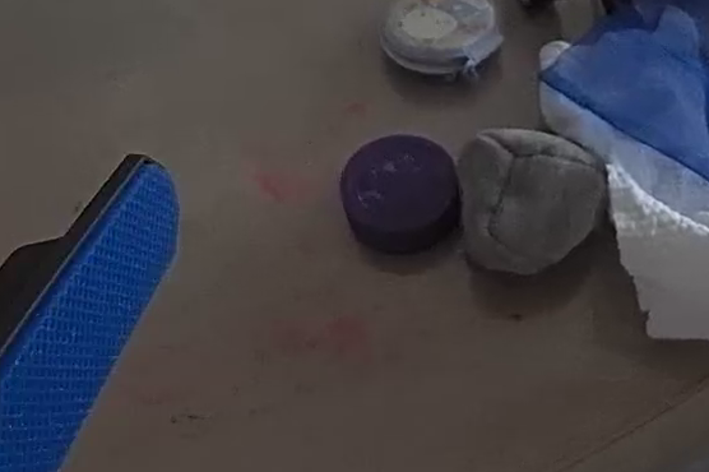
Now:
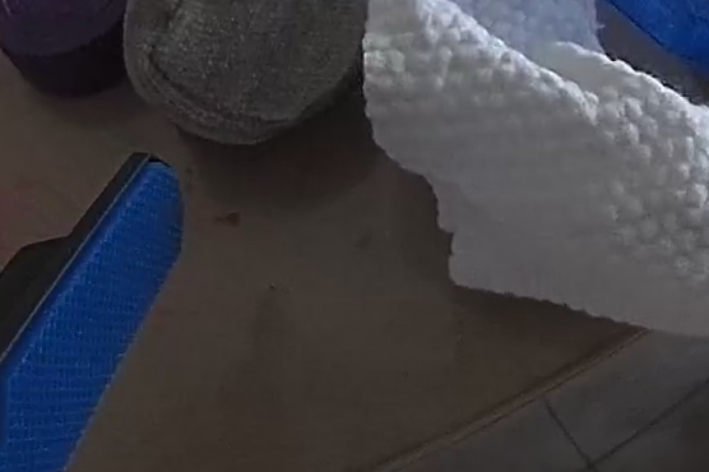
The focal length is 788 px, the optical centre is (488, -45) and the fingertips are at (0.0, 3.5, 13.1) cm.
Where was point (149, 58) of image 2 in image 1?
[488, 231]
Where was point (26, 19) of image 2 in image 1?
[380, 210]
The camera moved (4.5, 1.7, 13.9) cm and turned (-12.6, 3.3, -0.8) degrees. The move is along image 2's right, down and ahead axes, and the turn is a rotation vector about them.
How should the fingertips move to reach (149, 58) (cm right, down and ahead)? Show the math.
In image 1: (488, 231)
Lens distortion: too large to triangulate
Estimated depth ≈ 13.6 cm
Right of the camera ≈ -6.3 cm
Down from the camera ≈ 1.9 cm
Offset = (right, down, depth) − fingertips = (-6.3, 1.9, 13.6) − (0.0, 3.5, 13.1) = (-6.3, -1.6, 0.5) cm
Between the fingers? no
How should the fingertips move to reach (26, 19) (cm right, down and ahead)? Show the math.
In image 1: (380, 210)
Lens distortion: too large to triangulate
Estimated depth ≈ 15.3 cm
Right of the camera ≈ -10.3 cm
Down from the camera ≈ 1.4 cm
Offset = (right, down, depth) − fingertips = (-10.3, 1.4, 15.3) − (0.0, 3.5, 13.1) = (-10.3, -2.1, 2.2) cm
Between the fingers? no
